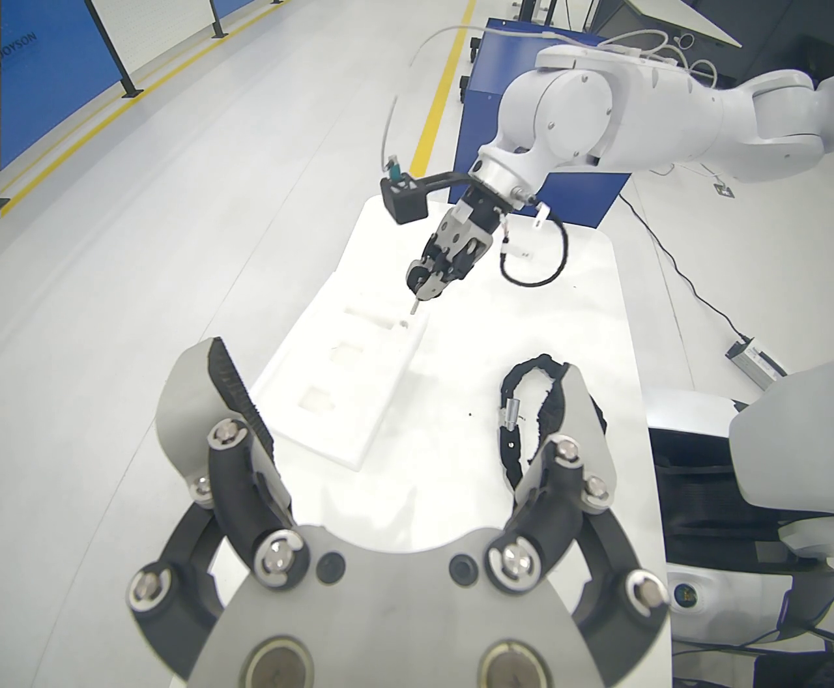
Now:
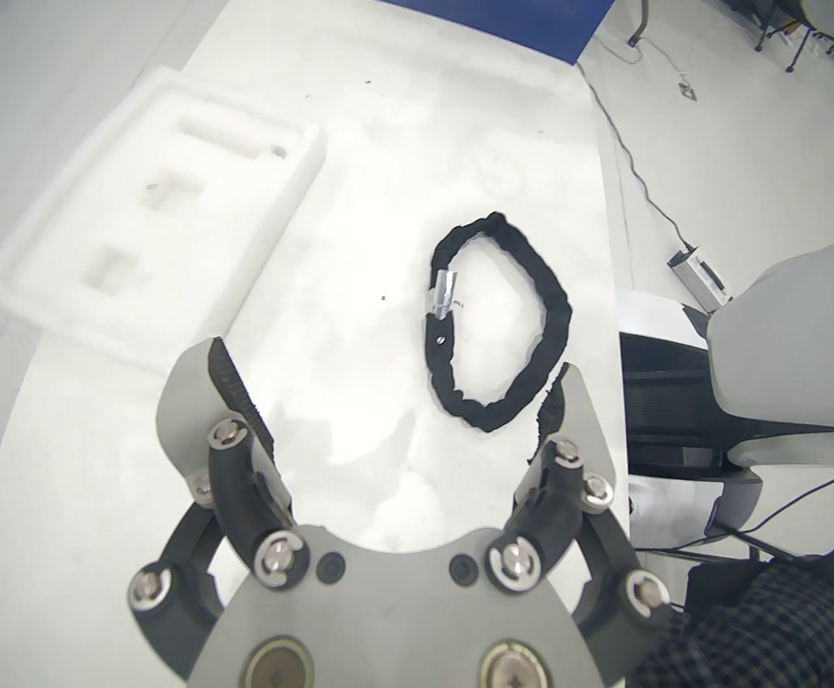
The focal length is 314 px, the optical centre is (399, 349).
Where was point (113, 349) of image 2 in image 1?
[321, 447]
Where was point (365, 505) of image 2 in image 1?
hidden
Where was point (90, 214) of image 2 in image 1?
[301, 364]
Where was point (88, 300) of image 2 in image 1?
[304, 416]
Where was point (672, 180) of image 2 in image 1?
[718, 275]
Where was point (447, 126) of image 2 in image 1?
[506, 291]
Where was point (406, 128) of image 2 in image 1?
[478, 296]
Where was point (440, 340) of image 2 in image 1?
[511, 445]
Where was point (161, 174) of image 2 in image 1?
[338, 340]
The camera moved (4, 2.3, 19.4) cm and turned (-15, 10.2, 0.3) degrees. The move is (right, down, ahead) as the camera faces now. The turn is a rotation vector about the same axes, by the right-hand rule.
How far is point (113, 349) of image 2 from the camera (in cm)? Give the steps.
Match in image 1: (321, 447)
Lens distortion: too large to triangulate
Estimated depth ≈ 23.6 cm
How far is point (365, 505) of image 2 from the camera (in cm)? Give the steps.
Match in image 1: hidden, so can't triangulate
Estimated depth ≈ 27.2 cm
